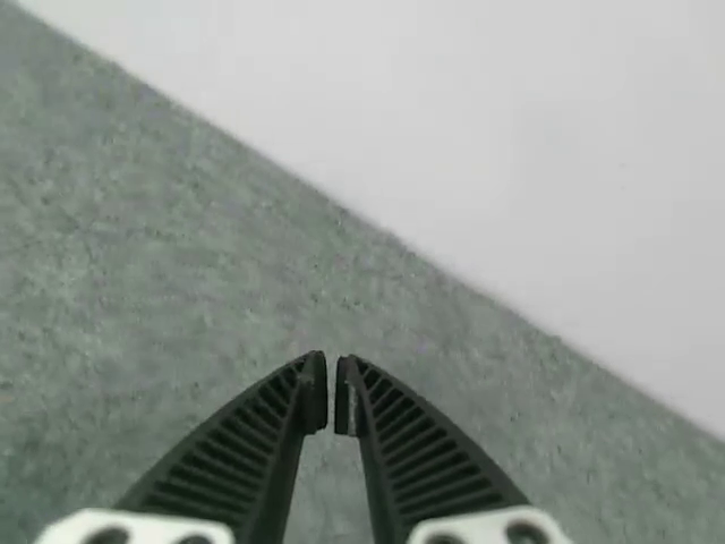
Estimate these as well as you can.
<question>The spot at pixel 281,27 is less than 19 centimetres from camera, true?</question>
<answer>Nope.</answer>
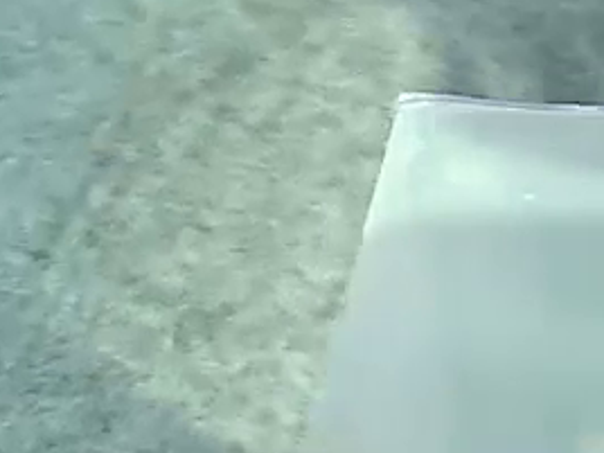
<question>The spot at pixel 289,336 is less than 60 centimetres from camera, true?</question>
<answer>Yep.</answer>
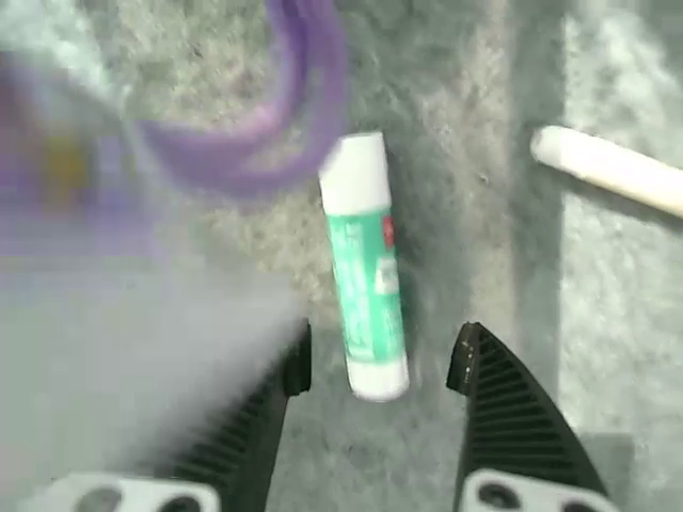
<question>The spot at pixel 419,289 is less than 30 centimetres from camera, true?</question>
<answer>Yep.</answer>
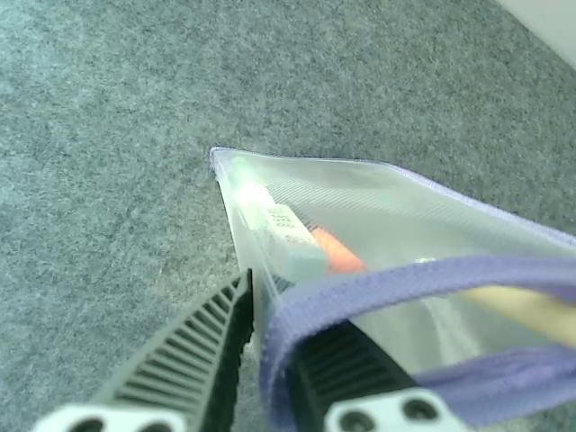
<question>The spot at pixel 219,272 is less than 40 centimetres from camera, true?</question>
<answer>Yep.</answer>
